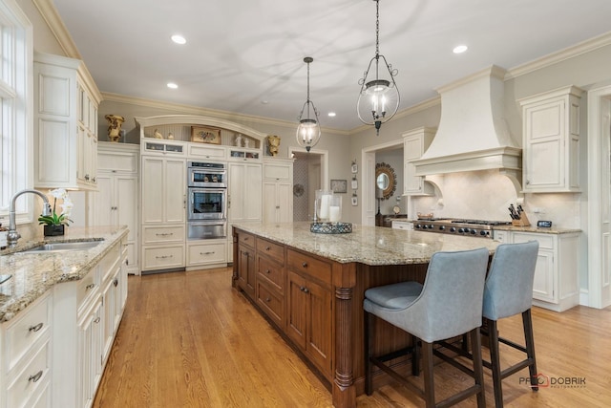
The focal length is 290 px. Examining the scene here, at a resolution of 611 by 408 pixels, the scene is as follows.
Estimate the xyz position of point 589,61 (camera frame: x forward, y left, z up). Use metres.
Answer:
(3.21, -3.10, 1.55)

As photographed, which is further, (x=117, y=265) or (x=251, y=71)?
(x=251, y=71)

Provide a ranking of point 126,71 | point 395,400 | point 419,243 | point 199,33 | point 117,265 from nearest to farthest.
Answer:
point 395,400 → point 419,243 → point 117,265 → point 199,33 → point 126,71

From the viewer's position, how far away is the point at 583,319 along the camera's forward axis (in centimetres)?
291

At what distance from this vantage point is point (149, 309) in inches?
125

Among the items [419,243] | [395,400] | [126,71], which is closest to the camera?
[395,400]

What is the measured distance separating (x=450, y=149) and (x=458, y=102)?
0.68 meters

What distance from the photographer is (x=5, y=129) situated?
2.15 meters

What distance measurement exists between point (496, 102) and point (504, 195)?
1226 millimetres

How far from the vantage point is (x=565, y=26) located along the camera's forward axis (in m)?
2.88

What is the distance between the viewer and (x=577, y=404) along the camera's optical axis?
5.55 feet

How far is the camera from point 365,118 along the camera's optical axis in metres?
6.05

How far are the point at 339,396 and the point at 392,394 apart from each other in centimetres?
37

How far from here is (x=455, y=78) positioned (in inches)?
160

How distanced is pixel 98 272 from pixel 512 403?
2.55 metres

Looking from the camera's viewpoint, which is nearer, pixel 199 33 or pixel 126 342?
pixel 126 342

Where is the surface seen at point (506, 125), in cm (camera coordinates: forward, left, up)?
(383, -261, 102)

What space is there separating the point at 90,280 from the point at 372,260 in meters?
1.48

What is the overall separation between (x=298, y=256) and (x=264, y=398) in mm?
882

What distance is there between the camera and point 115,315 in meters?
2.36

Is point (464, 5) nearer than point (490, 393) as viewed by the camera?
No

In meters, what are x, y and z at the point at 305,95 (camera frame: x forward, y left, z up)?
(4.73, 0.01, 1.75)

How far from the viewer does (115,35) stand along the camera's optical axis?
3.05 meters
